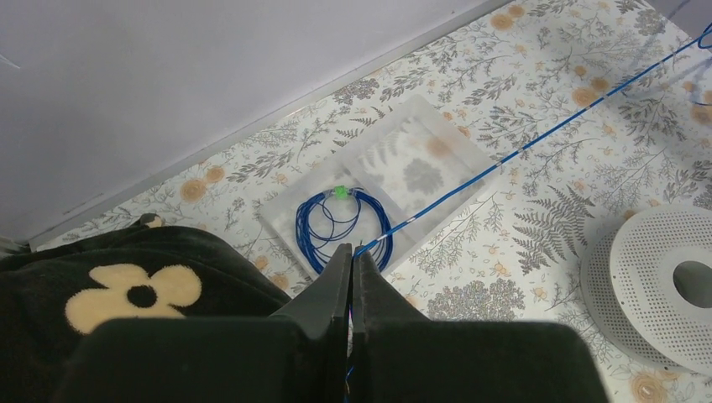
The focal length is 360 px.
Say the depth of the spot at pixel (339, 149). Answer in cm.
approx. 56.3cm

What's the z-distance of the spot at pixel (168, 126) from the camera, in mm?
approx. 515mm

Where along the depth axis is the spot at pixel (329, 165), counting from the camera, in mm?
approx. 558mm

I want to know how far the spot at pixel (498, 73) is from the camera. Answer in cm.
approx. 61.6cm

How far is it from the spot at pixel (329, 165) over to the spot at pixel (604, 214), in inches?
approx. 16.2in

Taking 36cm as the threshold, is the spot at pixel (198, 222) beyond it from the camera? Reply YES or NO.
YES

